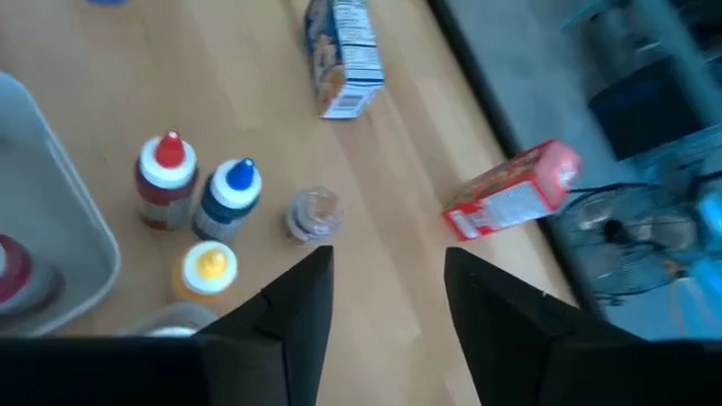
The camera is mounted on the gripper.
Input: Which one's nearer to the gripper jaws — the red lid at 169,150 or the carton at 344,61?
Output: the red lid
